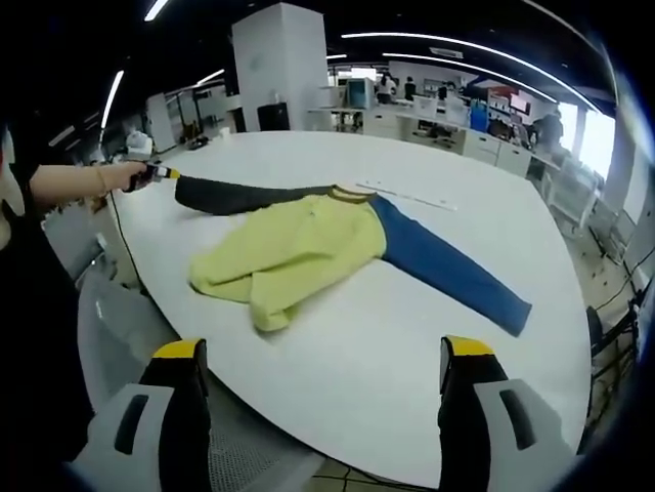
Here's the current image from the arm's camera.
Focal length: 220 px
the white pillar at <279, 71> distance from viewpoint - 215.3 centimeters
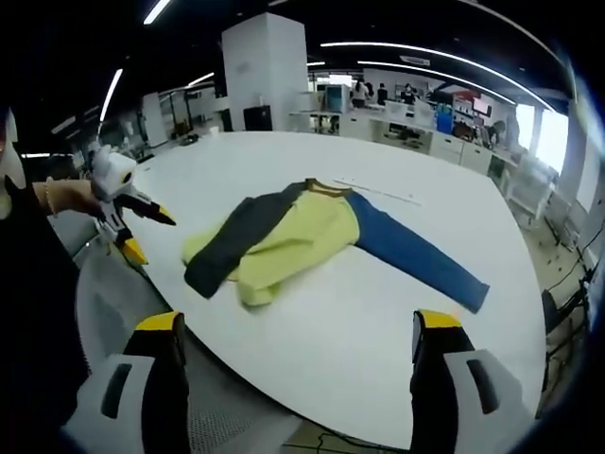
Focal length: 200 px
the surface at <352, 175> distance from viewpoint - 66.2 centimeters
